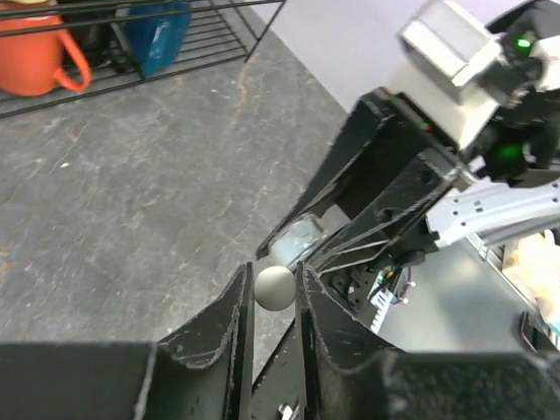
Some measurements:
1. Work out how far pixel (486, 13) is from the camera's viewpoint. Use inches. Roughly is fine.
25
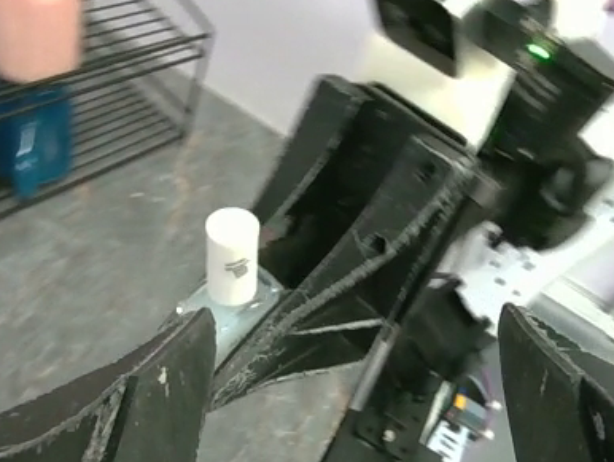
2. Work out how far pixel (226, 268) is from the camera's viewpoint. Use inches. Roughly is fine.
8
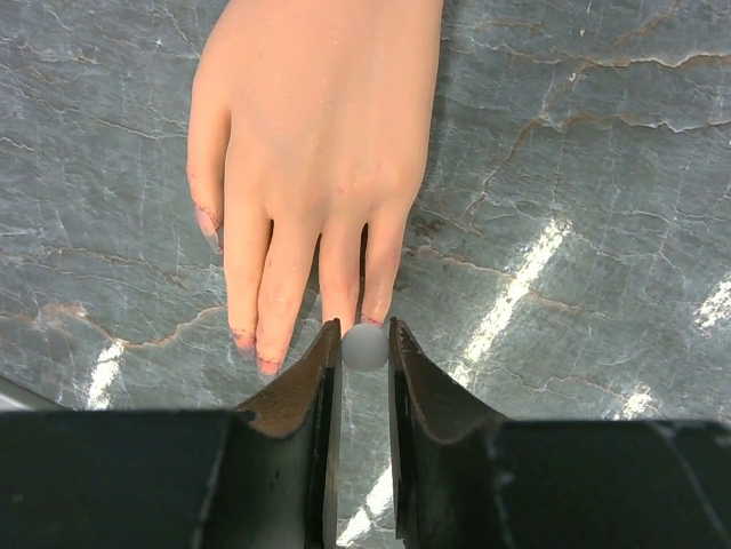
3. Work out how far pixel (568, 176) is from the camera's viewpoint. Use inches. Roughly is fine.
7
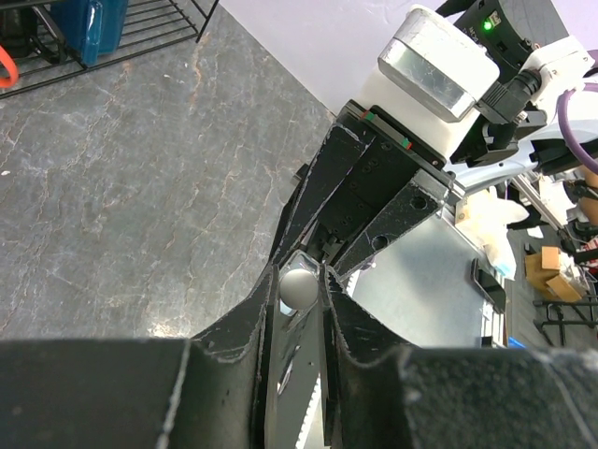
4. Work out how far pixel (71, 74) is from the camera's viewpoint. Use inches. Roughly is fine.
18
